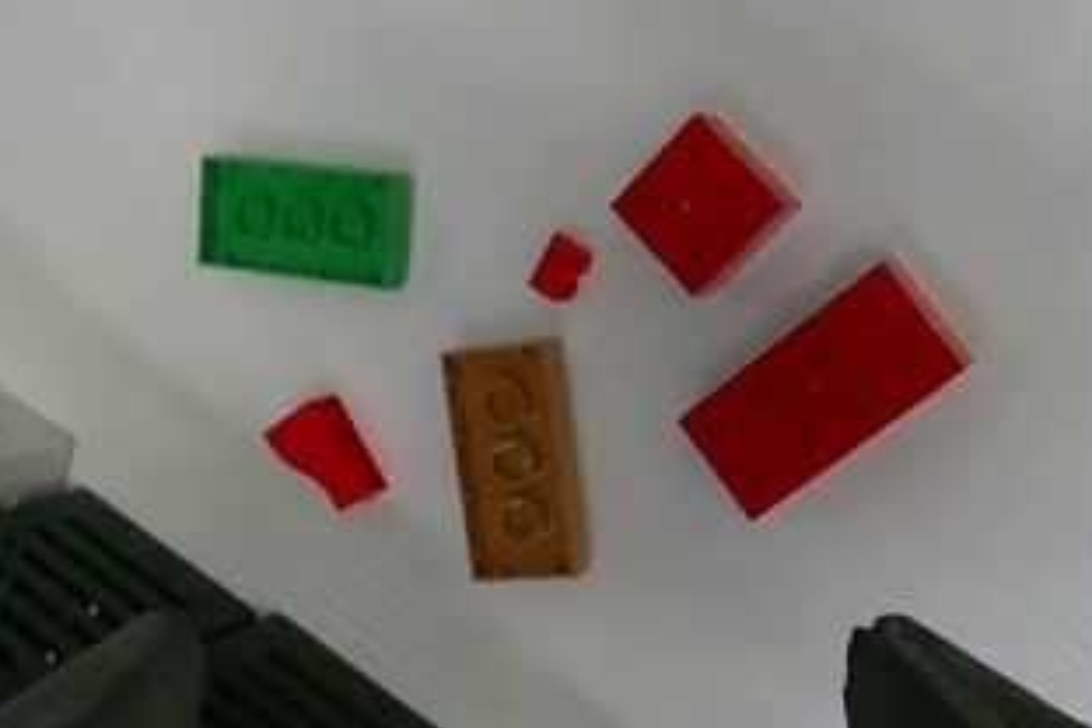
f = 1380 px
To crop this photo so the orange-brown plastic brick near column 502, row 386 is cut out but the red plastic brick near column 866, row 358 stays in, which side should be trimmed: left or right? left
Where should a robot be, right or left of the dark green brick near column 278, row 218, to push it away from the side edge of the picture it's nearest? left
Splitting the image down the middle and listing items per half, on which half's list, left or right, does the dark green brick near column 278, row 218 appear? left
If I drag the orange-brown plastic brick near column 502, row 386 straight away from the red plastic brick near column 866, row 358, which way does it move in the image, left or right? left
